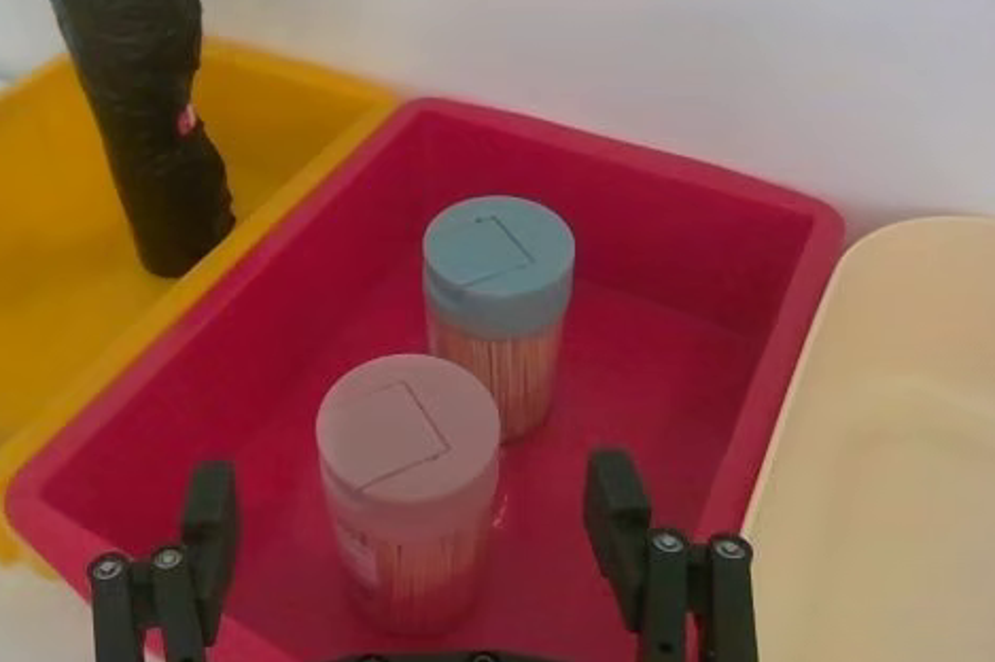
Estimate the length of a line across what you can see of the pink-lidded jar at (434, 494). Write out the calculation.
Actual span: about 4.6 cm
Endpoints: (327, 494), (493, 494)
Apparent span = 493 - 327 = 166 px
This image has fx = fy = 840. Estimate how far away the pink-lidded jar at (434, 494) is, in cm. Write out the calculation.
Distance from the camera = focal length * actual span / apparent span = 840 * 4.6 / 166 = 23.3 cm
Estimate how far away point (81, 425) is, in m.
0.256
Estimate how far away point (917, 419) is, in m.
0.314
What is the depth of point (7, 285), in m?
0.405
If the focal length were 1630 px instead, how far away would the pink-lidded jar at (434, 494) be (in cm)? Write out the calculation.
Distance from the camera = focal length * actual span / apparent span = 1630 * 4.6 / 166 = 45.2 cm
